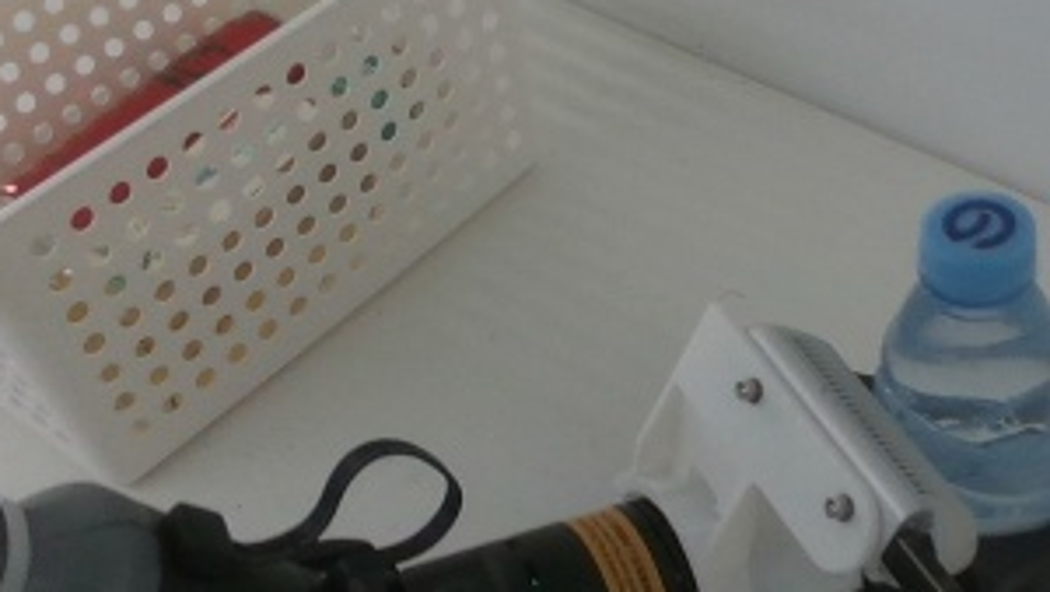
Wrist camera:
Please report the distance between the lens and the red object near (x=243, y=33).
73.5cm.
